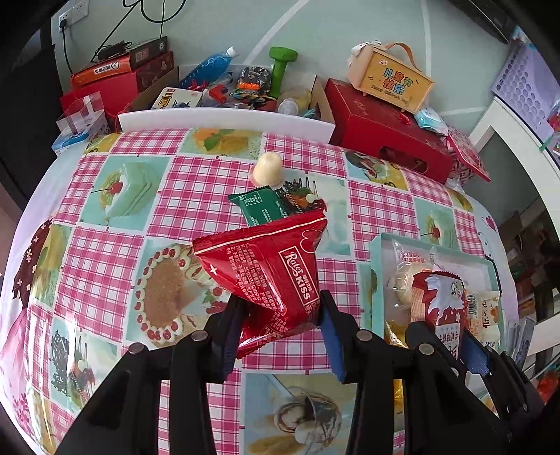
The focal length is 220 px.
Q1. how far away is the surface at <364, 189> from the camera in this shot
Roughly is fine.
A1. 29 cm.

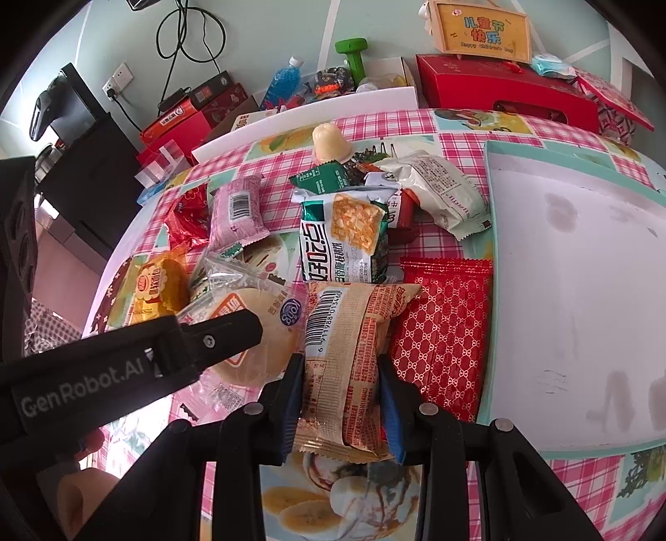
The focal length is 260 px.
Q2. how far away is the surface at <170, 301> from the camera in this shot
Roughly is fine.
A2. 18 cm.

